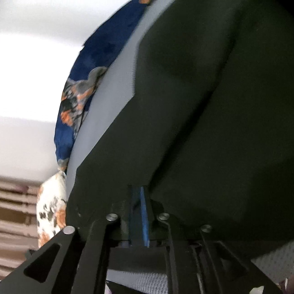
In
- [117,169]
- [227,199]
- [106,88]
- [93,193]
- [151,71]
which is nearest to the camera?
[227,199]

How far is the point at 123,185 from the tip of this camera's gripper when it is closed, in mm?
70

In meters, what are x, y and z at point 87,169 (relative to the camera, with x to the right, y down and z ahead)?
(-0.127, 0.048, 0.274)

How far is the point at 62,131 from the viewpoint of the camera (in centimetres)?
52.3

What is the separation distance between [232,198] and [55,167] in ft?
3.390

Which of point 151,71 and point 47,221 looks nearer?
point 151,71

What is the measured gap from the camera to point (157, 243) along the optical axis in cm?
6.1

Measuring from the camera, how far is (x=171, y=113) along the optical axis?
0.150m

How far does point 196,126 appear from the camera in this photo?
0.136m

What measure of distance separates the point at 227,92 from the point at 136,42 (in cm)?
29.1

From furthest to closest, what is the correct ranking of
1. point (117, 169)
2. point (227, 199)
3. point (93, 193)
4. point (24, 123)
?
point (24, 123)
point (93, 193)
point (117, 169)
point (227, 199)

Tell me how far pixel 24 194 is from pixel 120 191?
1.134m

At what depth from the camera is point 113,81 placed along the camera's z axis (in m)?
0.342

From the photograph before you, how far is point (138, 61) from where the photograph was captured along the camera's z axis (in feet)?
0.618

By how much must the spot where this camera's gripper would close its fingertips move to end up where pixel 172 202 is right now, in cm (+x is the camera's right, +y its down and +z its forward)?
(3.8, 1.6, 0.9)

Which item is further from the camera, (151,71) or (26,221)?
(26,221)

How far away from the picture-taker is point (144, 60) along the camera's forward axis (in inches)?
7.00

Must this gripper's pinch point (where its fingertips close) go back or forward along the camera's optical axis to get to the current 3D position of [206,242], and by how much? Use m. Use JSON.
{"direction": "back", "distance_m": 0.071}

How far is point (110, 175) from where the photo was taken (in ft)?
0.717

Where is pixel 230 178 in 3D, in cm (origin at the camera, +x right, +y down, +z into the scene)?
(7.4, 2.6, 10.4)

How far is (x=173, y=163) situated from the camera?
14.8 cm

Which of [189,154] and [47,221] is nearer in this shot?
[189,154]

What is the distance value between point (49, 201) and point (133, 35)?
0.962 m

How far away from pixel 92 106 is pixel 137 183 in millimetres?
386

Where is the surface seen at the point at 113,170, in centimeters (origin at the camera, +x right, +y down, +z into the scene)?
(-5.1, 3.7, 21.2)

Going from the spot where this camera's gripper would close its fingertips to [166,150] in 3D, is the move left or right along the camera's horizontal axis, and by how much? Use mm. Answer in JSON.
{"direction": "right", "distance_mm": 31}

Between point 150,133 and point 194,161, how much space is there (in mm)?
63
